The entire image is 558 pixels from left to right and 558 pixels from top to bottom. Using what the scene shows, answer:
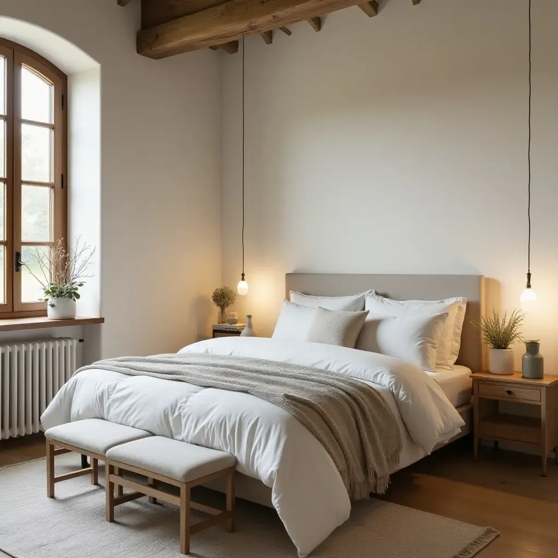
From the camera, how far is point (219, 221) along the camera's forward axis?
19.7 ft

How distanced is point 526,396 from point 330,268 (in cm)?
194

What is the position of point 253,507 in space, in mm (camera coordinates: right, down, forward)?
(-132, 1167, 3227)

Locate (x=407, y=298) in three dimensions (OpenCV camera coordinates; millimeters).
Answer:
(950, 143, 4660)

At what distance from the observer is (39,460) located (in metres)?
4.06

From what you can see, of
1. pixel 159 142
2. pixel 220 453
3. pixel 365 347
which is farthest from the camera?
pixel 159 142

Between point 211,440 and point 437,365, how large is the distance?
6.12 ft

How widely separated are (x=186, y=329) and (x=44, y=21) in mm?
2698

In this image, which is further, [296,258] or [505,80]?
[296,258]

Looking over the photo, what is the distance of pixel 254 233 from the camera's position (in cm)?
579

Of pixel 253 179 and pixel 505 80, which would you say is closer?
pixel 505 80

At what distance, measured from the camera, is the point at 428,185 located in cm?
470

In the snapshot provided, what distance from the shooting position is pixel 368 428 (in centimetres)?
316

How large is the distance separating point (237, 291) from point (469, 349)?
7.22 ft

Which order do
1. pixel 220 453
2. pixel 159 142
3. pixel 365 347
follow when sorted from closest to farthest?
pixel 220 453 → pixel 365 347 → pixel 159 142

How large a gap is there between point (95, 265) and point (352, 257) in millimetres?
2032

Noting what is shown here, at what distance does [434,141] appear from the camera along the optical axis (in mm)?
4656

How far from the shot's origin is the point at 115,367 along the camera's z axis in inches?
149

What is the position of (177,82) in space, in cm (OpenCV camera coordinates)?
(-89, -172, 554)

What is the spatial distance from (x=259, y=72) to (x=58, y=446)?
12.4 ft

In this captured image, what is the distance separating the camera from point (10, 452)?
4.28m

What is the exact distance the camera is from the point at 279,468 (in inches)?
106

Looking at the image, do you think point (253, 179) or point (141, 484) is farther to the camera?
point (253, 179)
